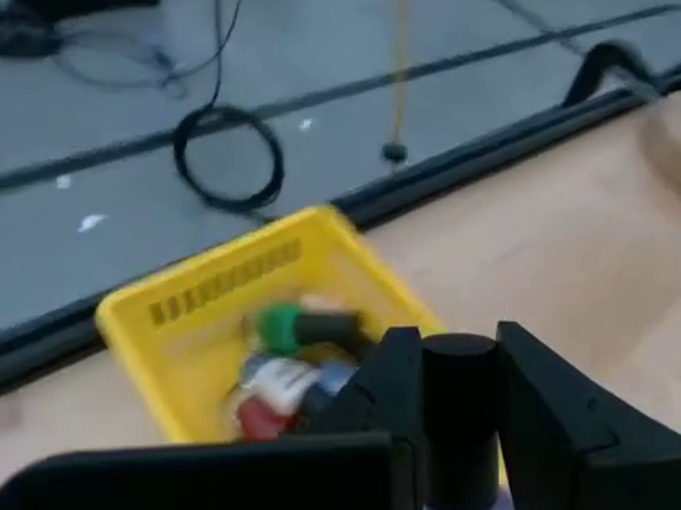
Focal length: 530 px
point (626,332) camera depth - 0.3 m
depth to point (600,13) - 2.5 m
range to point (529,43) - 2.2 m
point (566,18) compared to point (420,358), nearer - point (420,358)
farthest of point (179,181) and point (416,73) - point (416,73)
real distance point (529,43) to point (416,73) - 0.7 m
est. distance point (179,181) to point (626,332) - 1.3 m
